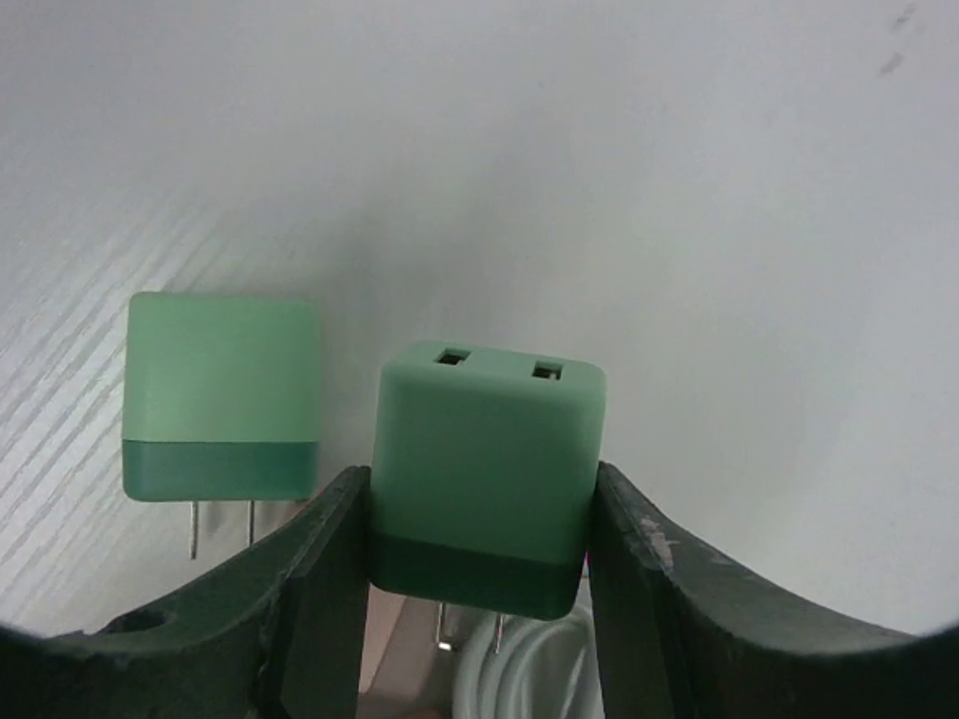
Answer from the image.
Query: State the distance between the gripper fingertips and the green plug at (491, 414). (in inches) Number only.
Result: 1.3
